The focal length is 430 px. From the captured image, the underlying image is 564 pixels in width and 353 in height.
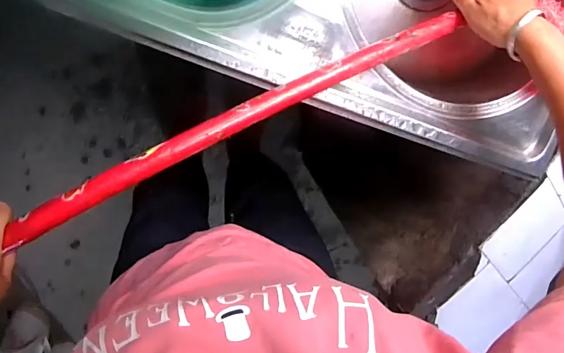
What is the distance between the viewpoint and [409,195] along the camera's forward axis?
759mm

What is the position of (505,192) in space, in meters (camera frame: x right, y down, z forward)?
(0.331, 0.034, 0.585)

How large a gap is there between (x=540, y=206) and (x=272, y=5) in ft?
1.615

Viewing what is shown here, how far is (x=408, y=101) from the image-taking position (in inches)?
16.89

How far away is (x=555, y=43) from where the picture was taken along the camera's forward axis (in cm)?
32.7

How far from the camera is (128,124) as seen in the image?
1198 mm

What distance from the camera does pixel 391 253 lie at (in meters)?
0.708

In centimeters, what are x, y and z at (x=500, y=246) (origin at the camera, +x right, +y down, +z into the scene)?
(32.2, 11.7, 58.6)

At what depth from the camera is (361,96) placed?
0.409 metres

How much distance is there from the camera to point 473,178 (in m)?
0.660

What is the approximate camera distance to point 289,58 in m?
0.395

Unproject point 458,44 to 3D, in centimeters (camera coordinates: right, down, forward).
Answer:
(25.1, -18.5, 55.6)

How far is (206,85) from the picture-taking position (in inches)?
45.82
